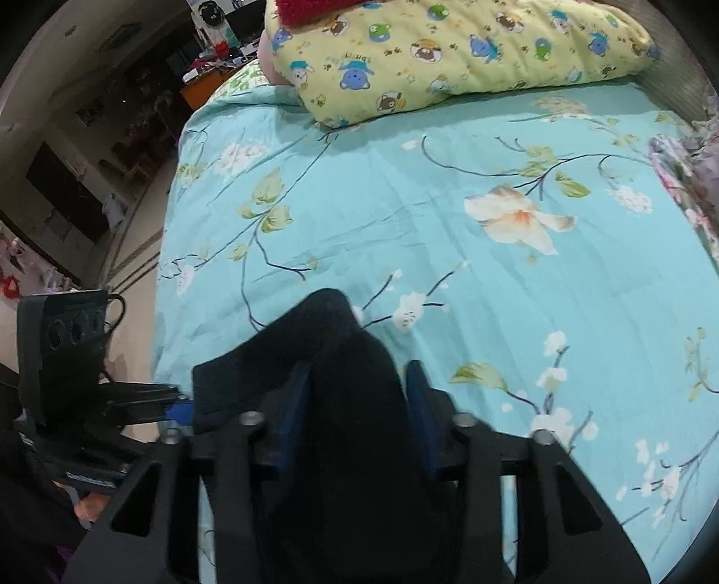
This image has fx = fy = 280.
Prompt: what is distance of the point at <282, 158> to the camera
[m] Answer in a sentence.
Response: The distance between the lens and the point at <282, 158> is 0.260 m.

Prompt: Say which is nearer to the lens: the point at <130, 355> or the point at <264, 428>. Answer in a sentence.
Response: Looking at the point at <130, 355> and the point at <264, 428>, the camera sits closer to the point at <264, 428>.

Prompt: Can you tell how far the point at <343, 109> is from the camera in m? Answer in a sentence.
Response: The depth of the point at <343, 109> is 0.231 m.

